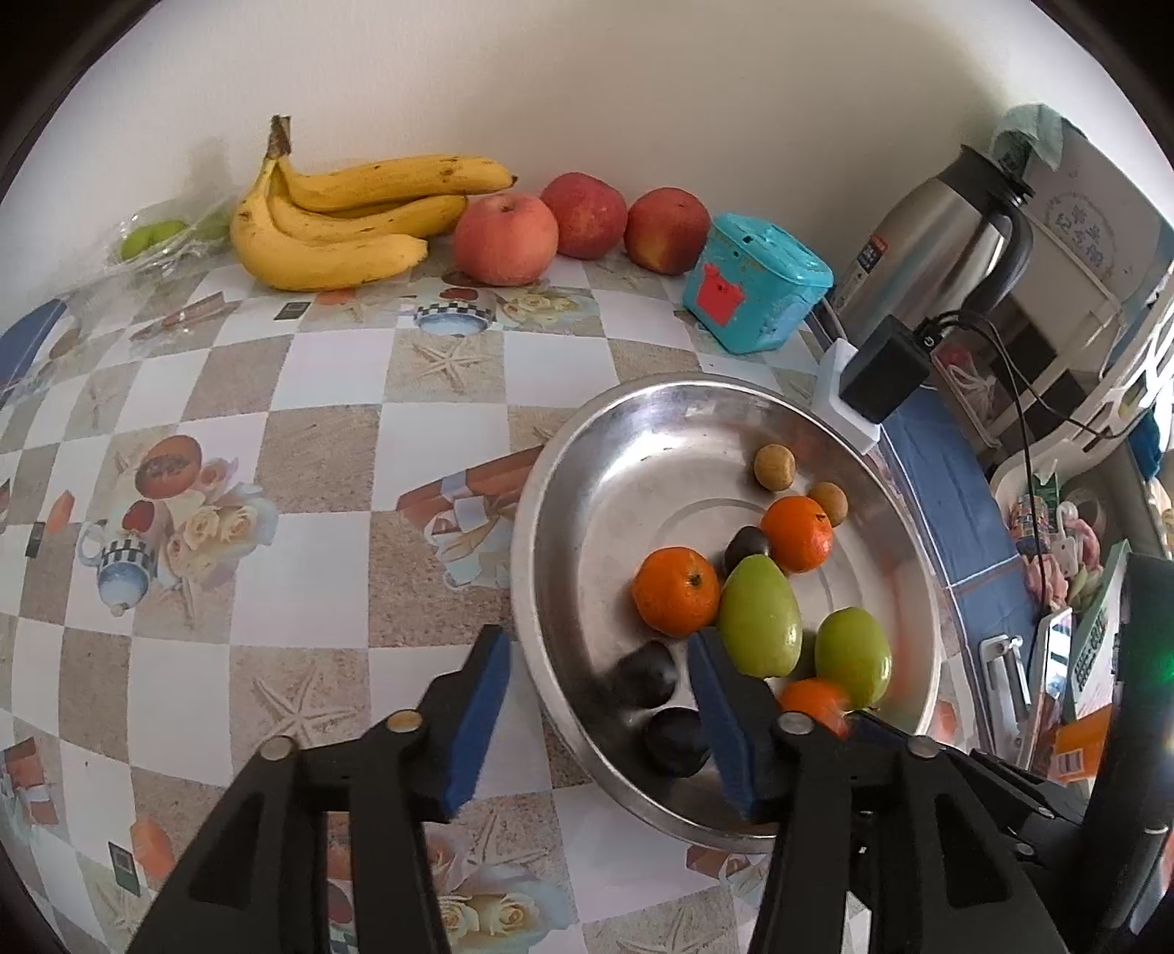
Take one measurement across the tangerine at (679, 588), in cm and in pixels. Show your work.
Actual size ≈ 3.5 cm
Edge pixels: (637, 610), (715, 571)
Size in the image = √((715 − 637)² + (610 − 571)²) = 87 px
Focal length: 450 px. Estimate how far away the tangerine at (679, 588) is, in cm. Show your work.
Distance = focal length × actual size ÷ size in the image = 450 × 3.5 ÷ 87 = 18.1 cm
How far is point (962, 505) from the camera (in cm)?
31.7
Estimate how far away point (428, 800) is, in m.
0.062
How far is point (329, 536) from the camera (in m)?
0.174
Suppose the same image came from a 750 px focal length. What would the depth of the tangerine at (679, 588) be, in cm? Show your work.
Distance = focal length × actual size ÷ size in the image = 750 × 3.5 ÷ 87 = 30.2 cm
